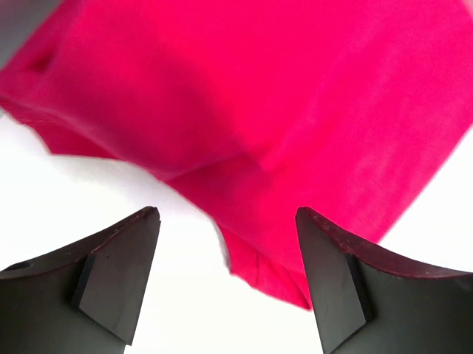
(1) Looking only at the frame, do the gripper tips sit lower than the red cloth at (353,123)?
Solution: yes
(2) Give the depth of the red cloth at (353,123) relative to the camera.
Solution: 200 millimetres
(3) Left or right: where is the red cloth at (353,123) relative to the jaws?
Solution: right
